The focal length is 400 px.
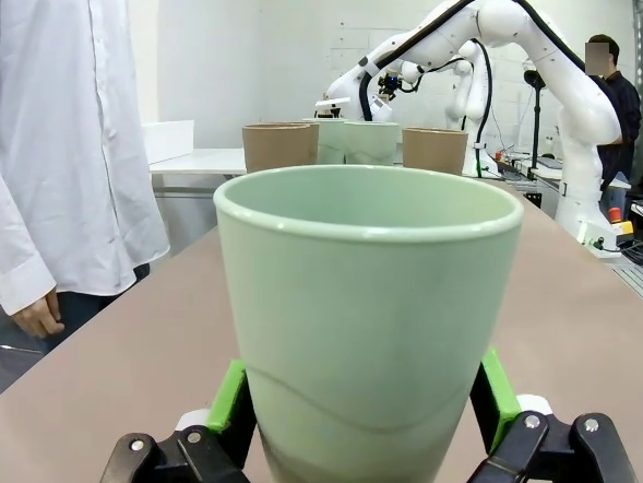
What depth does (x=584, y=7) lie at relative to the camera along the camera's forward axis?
290.8 centimetres

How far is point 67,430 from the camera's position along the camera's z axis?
0.666 ft

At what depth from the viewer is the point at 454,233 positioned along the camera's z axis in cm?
6.4

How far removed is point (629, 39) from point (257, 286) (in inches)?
195.99

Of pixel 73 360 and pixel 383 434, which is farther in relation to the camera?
pixel 73 360

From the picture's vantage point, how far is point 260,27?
123.97 inches

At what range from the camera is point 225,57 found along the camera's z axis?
8.390ft

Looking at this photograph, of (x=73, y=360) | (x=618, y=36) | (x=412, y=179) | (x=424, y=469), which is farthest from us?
(x=618, y=36)

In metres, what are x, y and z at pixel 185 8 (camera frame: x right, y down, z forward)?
(-0.790, -1.349, 1.926)

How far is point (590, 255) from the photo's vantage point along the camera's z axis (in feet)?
1.66

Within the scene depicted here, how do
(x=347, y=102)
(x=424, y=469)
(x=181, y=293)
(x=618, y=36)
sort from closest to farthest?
(x=424, y=469), (x=181, y=293), (x=347, y=102), (x=618, y=36)

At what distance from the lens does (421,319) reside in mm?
68

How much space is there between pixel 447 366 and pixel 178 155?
1614mm

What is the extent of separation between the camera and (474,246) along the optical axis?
66 millimetres

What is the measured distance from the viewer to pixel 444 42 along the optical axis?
2.540 feet

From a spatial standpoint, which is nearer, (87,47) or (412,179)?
(412,179)

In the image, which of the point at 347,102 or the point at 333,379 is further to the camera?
the point at 347,102

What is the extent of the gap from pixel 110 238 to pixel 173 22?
1.77 meters

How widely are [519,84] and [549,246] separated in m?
3.20

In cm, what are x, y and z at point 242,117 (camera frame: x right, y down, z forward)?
(-62.2, -98.1, 299.6)

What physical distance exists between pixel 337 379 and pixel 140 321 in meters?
0.32

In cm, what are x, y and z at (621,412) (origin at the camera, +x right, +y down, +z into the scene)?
(21.6, 12.2, 20.7)

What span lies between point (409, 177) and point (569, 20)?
14.305 ft
